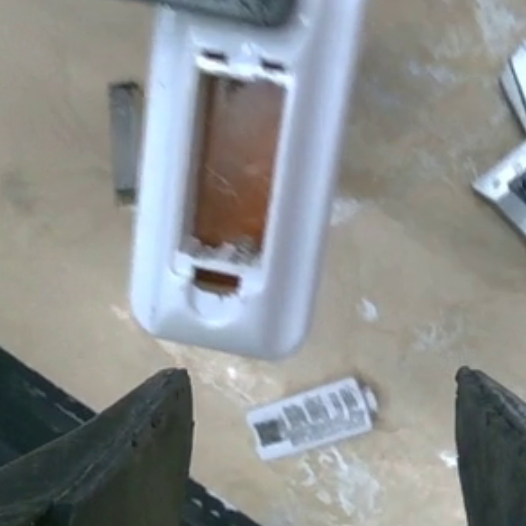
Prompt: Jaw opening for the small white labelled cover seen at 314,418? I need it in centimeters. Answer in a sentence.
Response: That'd be about 2.5 cm.

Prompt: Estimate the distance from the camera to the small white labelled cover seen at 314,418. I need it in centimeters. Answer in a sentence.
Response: It's 33.8 cm away.

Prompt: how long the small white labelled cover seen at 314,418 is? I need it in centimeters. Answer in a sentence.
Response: It's 5.8 cm long.

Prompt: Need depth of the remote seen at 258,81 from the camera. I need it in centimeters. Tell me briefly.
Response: 18.2 cm.

